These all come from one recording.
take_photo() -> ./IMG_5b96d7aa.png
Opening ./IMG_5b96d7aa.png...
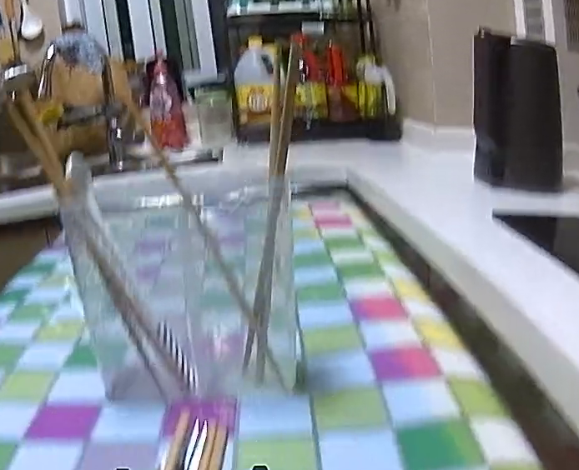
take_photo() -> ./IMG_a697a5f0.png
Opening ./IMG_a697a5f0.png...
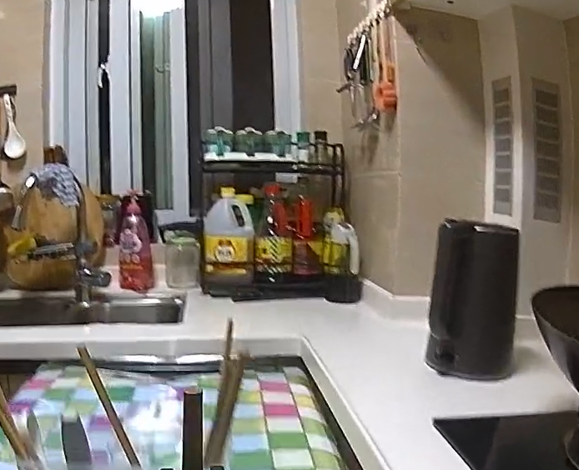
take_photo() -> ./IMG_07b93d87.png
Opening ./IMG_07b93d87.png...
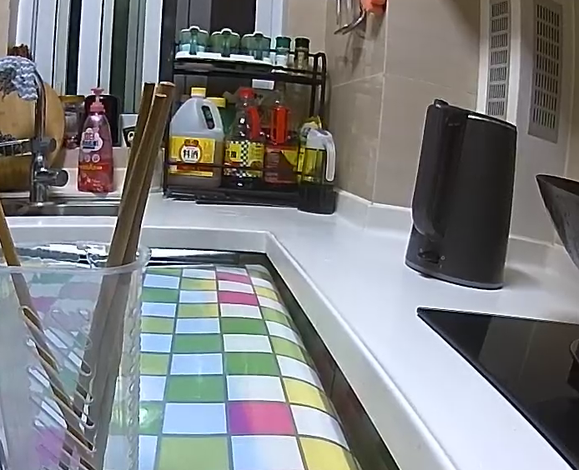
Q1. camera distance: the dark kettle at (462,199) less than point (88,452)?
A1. no

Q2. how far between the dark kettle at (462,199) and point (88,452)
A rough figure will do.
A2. 23 inches or so.

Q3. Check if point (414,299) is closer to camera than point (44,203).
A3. yes

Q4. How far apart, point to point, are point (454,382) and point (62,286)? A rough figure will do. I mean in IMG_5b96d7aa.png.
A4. About 18 inches apart.

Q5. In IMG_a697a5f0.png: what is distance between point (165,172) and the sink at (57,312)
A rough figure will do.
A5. Around 22 inches, point to point.

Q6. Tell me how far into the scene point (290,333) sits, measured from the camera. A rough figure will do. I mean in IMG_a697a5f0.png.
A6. I'd say 38 inches.

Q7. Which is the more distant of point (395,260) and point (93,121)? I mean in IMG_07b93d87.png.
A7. That would be point (93,121).

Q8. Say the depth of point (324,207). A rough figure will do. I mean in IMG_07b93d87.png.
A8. Looks like 47 inches.

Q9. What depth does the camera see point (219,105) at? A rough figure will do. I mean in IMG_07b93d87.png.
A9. 49 inches, roughly.

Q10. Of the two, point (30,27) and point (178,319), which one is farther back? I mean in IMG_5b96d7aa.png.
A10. That's point (30,27).

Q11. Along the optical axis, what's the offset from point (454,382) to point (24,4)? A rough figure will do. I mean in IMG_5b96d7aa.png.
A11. Close to 37 inches.

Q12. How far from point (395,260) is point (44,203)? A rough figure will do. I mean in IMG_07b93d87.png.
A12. ~34 inches

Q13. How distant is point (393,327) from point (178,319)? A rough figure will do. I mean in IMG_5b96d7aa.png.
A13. approx 8 inches

